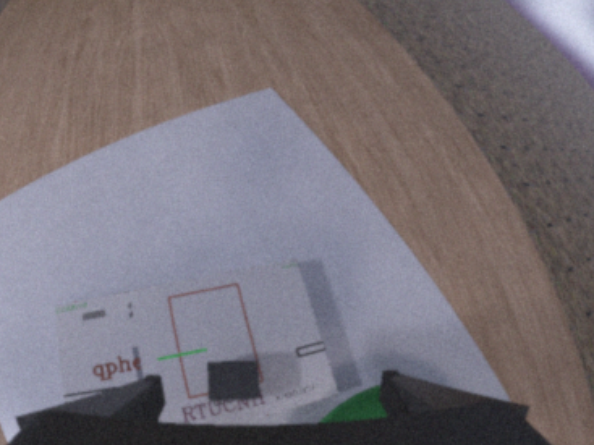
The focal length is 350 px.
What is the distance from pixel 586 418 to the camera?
25.1 centimetres

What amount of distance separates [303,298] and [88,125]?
270 millimetres

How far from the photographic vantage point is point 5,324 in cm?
19.3

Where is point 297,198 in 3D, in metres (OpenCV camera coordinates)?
(0.000, -0.021, 0.300)

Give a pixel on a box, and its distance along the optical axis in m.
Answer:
(195, 335), 0.205 m

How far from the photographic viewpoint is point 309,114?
36.5 cm

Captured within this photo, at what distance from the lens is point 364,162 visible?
1.129 ft

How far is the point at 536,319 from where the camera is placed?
29.7 centimetres

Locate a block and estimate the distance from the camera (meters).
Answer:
[233, 381], 0.173 meters

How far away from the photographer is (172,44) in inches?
15.52

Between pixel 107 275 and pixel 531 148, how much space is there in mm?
2136

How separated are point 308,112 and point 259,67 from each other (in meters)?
0.09

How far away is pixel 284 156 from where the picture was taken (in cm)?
32.2

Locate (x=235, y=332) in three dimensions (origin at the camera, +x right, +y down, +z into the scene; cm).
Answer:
(-3.8, 6.9, 21.1)

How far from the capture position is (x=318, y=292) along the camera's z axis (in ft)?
0.85

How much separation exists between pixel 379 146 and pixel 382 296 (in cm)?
16.7
